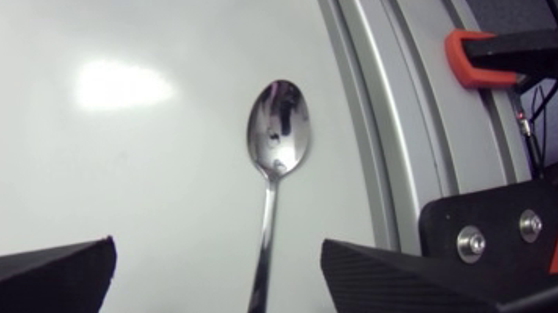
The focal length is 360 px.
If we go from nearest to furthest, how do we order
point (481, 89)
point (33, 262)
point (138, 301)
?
1. point (33, 262)
2. point (138, 301)
3. point (481, 89)

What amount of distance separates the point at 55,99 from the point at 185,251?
103 mm

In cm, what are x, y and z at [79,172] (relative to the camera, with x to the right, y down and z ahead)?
(-9.2, 0.8, 14.6)

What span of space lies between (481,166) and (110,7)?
0.691 ft

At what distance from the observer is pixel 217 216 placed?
153 millimetres

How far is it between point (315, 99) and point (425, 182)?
72mm

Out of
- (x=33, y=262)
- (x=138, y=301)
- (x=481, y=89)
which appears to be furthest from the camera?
(x=481, y=89)

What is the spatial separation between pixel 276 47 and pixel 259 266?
0.367 ft

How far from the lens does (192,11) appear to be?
18.3cm

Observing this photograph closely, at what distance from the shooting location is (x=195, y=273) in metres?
0.144

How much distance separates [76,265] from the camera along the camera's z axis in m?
0.080

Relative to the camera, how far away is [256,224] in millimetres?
155

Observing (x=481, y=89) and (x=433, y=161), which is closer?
(x=433, y=161)

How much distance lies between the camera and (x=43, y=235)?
0.441ft

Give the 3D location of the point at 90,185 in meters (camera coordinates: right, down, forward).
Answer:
(-0.086, 0.013, 0.146)

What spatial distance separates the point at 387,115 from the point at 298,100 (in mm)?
42

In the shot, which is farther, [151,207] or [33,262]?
[151,207]

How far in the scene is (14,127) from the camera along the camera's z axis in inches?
5.73

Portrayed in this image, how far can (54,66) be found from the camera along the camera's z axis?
0.159 metres

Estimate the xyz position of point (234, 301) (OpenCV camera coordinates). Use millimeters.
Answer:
(-18, 63, 144)

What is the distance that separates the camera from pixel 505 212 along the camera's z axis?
0.129 meters

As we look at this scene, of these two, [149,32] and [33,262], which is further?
[149,32]

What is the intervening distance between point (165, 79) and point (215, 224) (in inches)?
3.01
